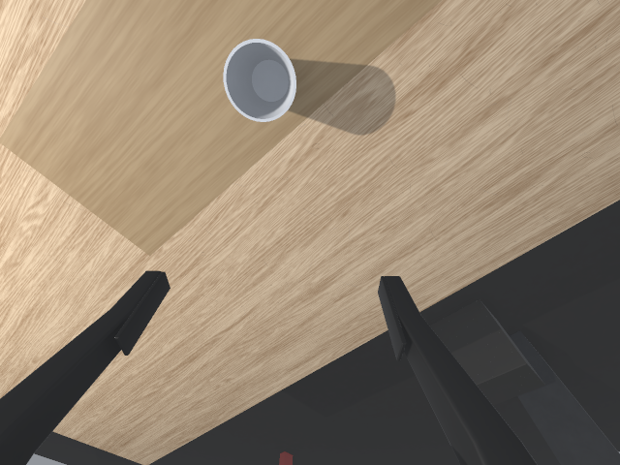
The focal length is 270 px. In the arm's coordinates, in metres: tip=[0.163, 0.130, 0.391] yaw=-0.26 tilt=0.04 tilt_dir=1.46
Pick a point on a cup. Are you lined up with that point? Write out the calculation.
Cup: pixel (260, 79)
Where the gripper would land: (302, 136)
Gap right in the picture ≈ -0.053 m
Gap up in the picture ≈ 0.068 m
Picture right, in the arm's axes = (cos(yaw), sin(yaw)) = (cos(-0.26), sin(-0.26)) = (0.966, -0.257)
Picture up, in the arm's axes = (-sin(yaw), cos(yaw)) = (0.257, 0.966)
Move = gap right · picture right + gap up · picture up = -0.053 · (0.966, -0.257) + 0.068 · (0.257, 0.966) = (-0.034, 0.079) m
Goal = tip + move = (0.163, 0.130) + (-0.034, 0.079) = (0.129, 0.209) m
Length of the move = √((-0.034)² + 0.079²) = 0.086 m
Lined up (within 0.02 m)? 0.086 ≥ 0.02, so no
